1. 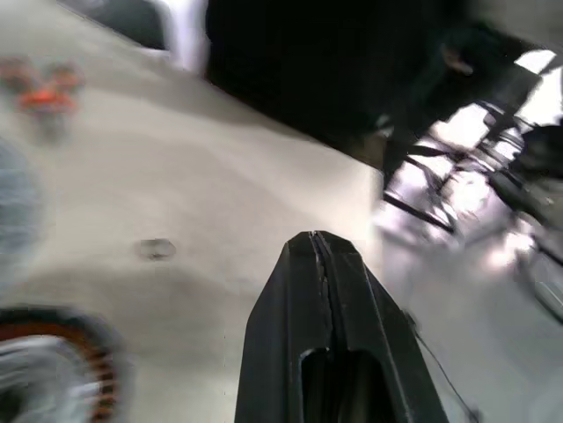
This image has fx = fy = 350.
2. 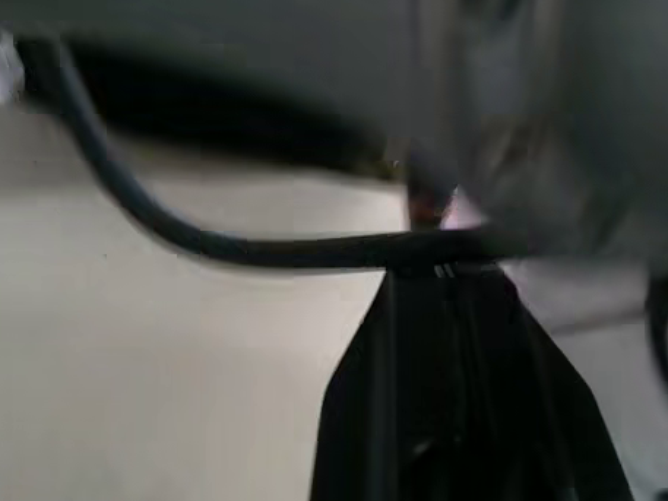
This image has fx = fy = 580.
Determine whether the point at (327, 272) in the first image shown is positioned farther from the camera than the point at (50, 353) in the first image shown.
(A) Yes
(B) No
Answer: (B)
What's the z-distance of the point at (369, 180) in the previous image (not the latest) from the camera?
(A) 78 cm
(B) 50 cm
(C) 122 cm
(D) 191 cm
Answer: (B)
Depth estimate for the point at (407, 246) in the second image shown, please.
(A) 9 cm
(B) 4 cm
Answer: (A)
